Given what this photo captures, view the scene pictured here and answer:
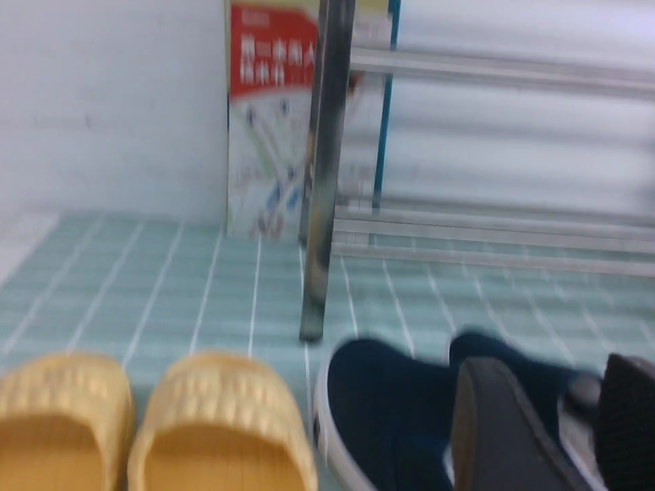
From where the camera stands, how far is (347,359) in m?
0.437

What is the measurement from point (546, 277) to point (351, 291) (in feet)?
0.796

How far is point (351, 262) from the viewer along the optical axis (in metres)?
0.700

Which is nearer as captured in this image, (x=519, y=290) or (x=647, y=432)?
(x=647, y=432)

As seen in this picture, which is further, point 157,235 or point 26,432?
point 157,235

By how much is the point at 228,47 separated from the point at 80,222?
0.275 metres

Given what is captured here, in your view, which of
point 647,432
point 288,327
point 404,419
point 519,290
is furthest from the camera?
point 519,290

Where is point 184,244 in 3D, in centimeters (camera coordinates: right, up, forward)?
(-16.3, 0.1, 69.9)

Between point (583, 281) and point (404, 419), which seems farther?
point (583, 281)

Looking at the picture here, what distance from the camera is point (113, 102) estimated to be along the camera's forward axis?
68.6cm

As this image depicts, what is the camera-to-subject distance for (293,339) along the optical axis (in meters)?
0.534

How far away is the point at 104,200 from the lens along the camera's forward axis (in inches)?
28.74

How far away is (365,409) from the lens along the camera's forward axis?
0.383 metres

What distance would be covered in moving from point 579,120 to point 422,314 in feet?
1.056

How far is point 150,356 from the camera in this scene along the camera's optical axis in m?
0.488

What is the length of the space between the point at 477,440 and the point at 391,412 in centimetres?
28.8

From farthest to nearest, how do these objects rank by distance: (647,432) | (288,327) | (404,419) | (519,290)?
(519,290), (288,327), (404,419), (647,432)

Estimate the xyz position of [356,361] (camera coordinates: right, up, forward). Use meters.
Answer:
(0.020, -0.081, 0.429)

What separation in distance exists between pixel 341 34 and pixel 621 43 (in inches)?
16.40

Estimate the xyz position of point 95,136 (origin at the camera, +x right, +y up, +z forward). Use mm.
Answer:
(-263, 125, 700)

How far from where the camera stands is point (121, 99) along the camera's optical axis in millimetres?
687

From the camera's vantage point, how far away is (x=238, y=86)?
661 mm

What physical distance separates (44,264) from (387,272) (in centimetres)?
35.8
